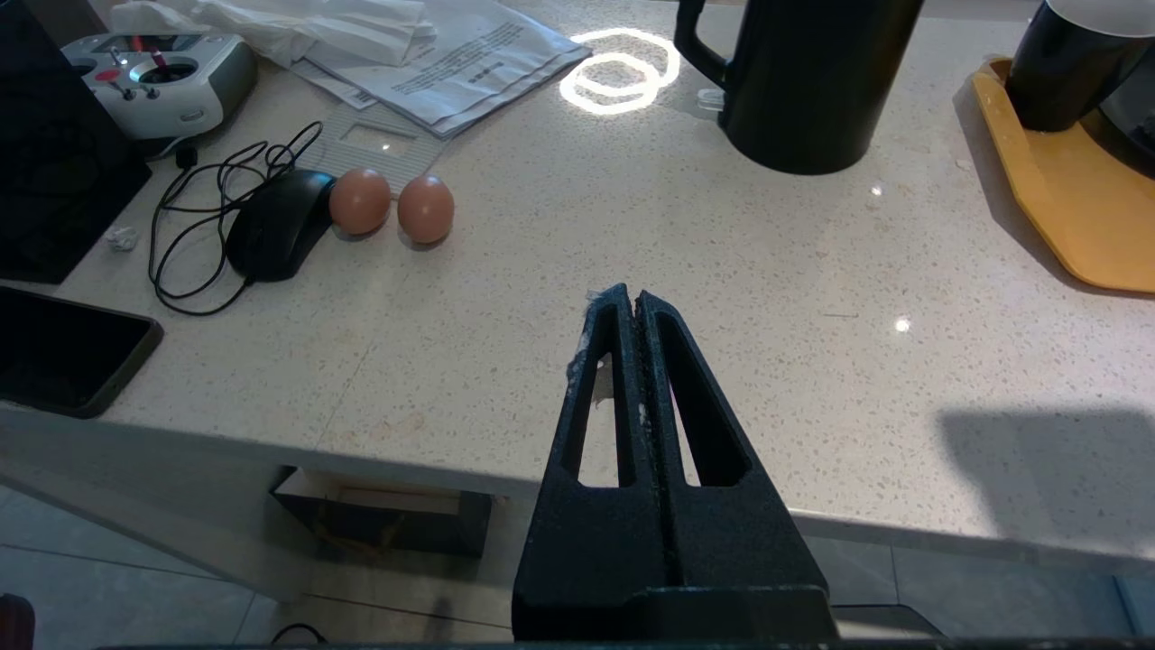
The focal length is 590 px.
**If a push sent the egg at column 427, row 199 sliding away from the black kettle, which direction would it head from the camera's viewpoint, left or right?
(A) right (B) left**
B

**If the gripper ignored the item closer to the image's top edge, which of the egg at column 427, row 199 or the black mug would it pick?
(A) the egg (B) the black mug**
A

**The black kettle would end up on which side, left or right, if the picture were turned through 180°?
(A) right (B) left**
B

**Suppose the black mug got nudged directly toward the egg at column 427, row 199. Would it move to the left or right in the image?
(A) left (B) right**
A

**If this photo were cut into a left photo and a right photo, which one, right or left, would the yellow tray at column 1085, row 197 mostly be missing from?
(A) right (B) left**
B

